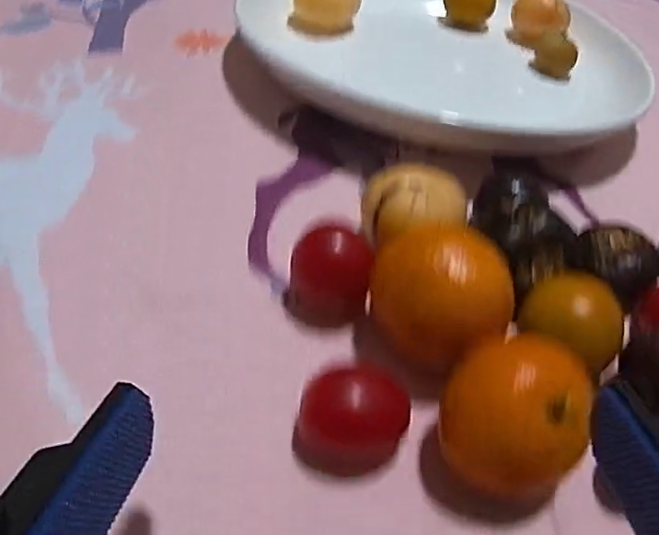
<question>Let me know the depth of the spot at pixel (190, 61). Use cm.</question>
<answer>About 32.0cm</answer>
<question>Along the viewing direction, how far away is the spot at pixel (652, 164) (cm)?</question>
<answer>About 28.5cm</answer>
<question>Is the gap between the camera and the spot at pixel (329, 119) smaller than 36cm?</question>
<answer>Yes</answer>
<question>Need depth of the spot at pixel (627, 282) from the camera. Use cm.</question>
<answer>About 20.1cm</answer>
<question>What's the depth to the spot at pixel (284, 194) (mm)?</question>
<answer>About 244mm</answer>
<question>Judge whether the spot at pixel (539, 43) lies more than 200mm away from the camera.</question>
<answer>Yes</answer>
